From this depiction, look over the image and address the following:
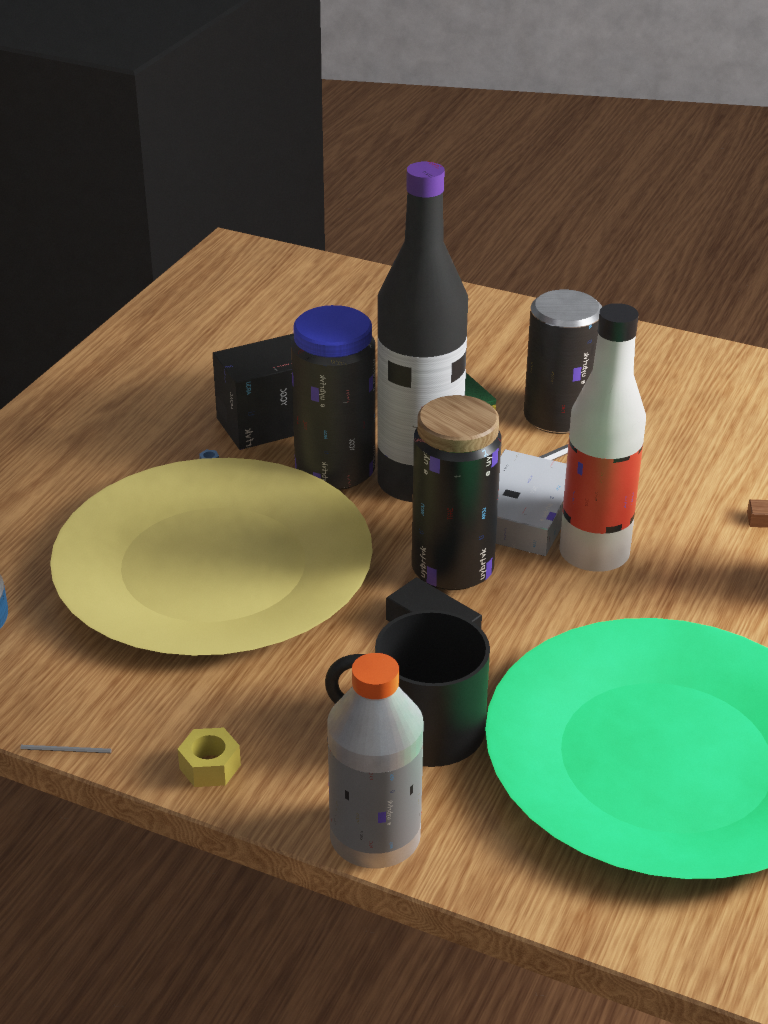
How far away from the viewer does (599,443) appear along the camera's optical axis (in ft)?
4.239

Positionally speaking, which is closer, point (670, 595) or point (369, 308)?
point (670, 595)

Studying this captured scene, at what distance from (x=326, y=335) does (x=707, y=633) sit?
1.317 ft

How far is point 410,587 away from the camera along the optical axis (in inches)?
51.60

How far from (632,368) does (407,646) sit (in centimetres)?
28.3

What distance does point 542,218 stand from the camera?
146.59 inches

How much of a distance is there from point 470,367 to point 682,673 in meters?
0.482

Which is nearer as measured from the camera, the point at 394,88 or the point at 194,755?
the point at 194,755

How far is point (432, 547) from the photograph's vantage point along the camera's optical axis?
1320 mm

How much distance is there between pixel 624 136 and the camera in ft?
13.426

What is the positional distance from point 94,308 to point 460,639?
1166 mm

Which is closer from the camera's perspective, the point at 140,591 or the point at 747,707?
the point at 747,707

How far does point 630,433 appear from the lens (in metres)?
1.289

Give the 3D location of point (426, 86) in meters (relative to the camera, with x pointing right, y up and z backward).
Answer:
(0.113, 1.136, -4.348)

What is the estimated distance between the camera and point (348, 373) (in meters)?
1.383

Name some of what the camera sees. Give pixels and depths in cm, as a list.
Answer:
- bottle (375, 767): 104.9 cm
- jar (455, 492): 128.0 cm

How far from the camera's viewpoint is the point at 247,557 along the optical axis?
1374mm

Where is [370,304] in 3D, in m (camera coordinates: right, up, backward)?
(-0.014, 0.221, -1.731)
